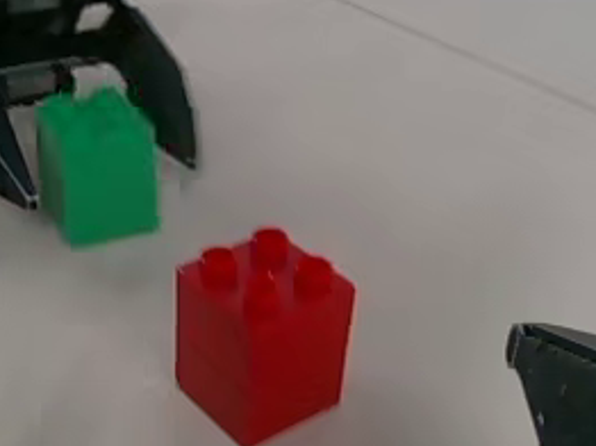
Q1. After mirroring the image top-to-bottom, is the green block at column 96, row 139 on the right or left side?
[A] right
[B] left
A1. [B] left

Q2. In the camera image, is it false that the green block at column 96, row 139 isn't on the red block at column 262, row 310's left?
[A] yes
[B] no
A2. [A] yes

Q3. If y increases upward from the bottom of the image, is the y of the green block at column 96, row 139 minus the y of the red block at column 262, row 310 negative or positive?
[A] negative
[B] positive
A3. [B] positive

